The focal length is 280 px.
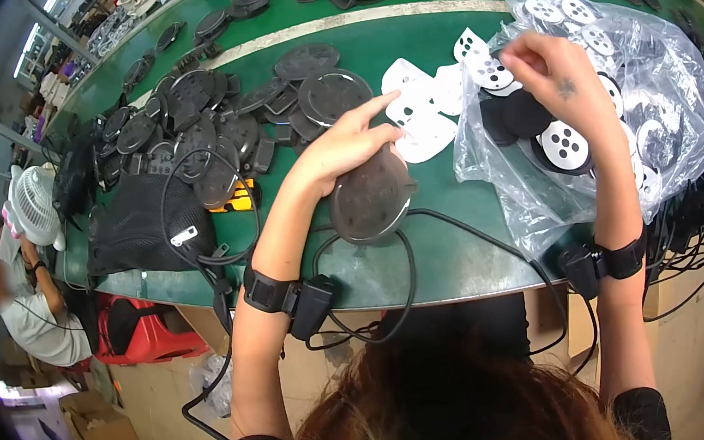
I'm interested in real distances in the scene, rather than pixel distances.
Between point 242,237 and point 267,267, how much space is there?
0.390 ft

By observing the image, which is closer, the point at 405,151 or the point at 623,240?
the point at 623,240

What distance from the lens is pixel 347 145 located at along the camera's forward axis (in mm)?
244

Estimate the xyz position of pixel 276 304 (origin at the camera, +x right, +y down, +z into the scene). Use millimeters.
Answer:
(-76, 83, 265)

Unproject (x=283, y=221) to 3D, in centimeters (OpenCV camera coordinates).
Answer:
(-6.2, 0.2, 24.9)

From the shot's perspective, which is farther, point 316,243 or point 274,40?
point 274,40

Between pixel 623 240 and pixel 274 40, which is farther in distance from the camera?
pixel 274 40

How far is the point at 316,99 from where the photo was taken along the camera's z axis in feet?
1.01

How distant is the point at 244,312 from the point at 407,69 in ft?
1.08

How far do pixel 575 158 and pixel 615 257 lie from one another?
125 mm

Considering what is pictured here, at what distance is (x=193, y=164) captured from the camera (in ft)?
1.08

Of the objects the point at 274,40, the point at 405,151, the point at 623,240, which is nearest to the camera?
the point at 623,240

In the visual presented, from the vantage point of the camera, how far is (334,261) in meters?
0.31

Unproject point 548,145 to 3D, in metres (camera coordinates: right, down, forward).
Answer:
(0.219, -0.082, 0.254)

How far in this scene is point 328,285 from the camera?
0.27 m

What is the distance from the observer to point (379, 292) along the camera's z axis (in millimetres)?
291

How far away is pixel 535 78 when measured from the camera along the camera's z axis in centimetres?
17.5

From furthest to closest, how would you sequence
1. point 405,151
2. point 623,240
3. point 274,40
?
point 274,40, point 405,151, point 623,240

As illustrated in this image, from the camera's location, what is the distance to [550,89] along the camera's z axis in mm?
165

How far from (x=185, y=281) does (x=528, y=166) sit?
0.47m

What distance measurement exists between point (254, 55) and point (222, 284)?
0.35 metres

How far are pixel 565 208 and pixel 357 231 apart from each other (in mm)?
234

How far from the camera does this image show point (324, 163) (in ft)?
0.80
